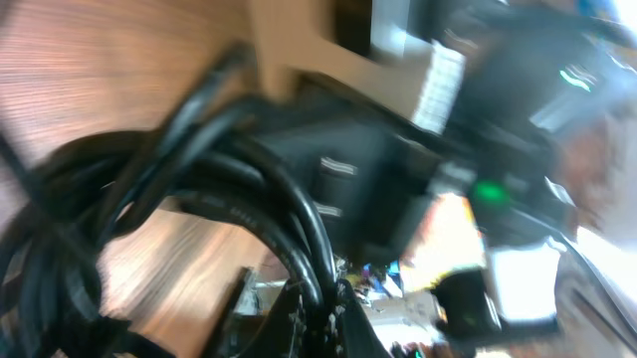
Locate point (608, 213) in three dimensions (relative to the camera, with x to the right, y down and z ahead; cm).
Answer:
(194.4, 22.5, 214.3)

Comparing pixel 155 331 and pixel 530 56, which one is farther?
pixel 155 331

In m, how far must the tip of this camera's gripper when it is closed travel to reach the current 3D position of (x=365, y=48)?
0.10

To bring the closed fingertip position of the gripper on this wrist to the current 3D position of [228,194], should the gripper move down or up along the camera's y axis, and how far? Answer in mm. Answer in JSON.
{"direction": "up", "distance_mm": 30}

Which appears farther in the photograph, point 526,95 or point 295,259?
point 526,95

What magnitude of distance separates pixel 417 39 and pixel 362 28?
23 mm

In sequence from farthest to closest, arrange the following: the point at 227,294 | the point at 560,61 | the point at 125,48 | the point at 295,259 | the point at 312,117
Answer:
the point at 227,294 → the point at 125,48 → the point at 560,61 → the point at 312,117 → the point at 295,259

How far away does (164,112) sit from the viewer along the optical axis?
0.44 metres

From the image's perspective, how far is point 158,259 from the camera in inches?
15.74

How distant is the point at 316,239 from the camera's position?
0.09 meters

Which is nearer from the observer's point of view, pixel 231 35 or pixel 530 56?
pixel 530 56

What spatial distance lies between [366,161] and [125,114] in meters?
0.34

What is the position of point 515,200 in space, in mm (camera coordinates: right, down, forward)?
(121, 13, 199)

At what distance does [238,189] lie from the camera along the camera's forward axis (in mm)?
87

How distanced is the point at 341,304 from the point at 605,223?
2869 mm

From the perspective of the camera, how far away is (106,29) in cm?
34.3

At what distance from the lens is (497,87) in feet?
0.52

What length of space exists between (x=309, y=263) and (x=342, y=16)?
105 millimetres

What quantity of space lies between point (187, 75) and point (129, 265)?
0.982 feet

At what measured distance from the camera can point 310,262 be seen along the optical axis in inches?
3.31

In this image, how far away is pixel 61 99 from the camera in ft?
0.94

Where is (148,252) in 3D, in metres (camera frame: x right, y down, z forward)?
(-0.204, 0.087, 0.384)

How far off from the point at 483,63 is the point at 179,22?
0.48 meters

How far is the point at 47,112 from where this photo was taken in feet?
0.89

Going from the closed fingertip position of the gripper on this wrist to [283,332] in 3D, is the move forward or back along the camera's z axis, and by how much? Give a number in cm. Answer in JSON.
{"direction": "back", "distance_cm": 3.2}

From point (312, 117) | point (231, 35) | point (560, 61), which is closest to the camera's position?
point (312, 117)

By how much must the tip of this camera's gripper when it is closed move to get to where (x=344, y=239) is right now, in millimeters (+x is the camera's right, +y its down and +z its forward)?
(12, -8, 43)
